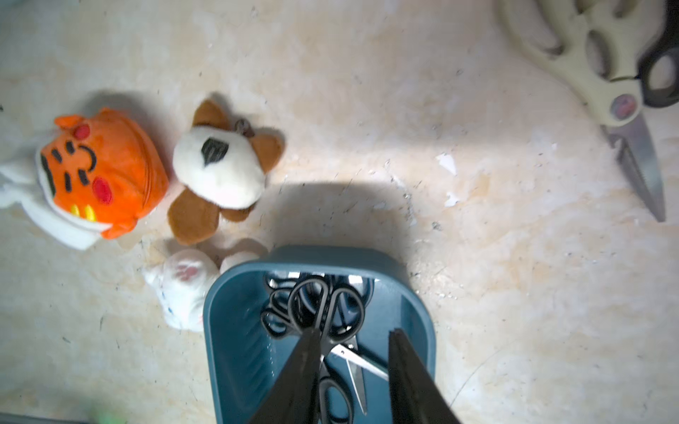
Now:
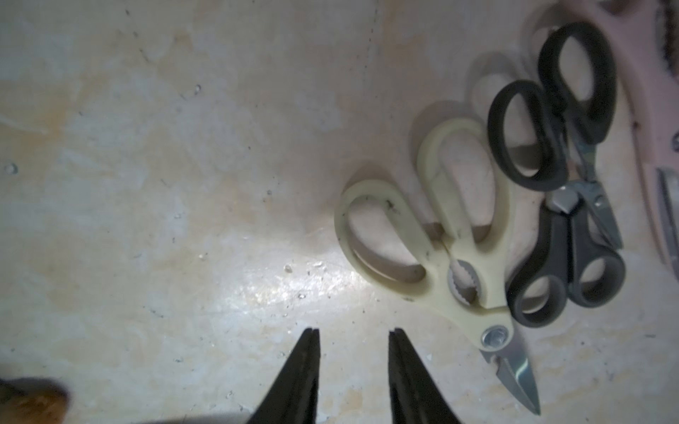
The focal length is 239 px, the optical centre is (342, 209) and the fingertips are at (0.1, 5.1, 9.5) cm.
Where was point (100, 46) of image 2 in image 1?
out of view
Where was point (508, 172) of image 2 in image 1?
out of view
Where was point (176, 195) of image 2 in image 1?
out of view
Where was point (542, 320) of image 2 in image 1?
[668, 99]
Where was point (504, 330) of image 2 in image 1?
[632, 101]
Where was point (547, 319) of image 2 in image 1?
[672, 98]
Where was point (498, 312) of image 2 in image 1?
[628, 80]
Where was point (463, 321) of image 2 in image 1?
[594, 86]
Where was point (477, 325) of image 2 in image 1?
[607, 92]
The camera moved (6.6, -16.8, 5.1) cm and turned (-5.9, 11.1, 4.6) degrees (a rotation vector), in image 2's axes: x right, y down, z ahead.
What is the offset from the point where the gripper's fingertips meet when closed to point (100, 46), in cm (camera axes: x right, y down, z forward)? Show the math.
In image 1: out of view, so can't triangulate
Depth ≈ 9.1 cm
Right of the camera ≈ -9.3 cm
Down from the camera ≈ -5.8 cm
Offset = (right, down, depth) - fingertips = (-9.3, -5.8, 9.1) - (0.1, 5.1, 9.5) = (-9.4, -10.9, -0.4) cm
Is that point where the fingertips would close? no
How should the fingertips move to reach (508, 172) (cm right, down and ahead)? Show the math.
In image 1: out of view, so can't triangulate
Depth ≈ 10.7 cm
Right of the camera = (x - centre x) × depth / focal length = (508 - 342) × 10.7 / 239 = 7.4 cm
Down from the camera = (y - centre y) × depth / focal length = (172 - 209) × 10.7 / 239 = -1.7 cm
Offset = (right, down, depth) - fingertips = (7.4, -1.7, 10.7) - (0.1, 5.1, 9.5) = (7.3, -6.8, 1.2) cm
Is that point where the fingertips would close? no
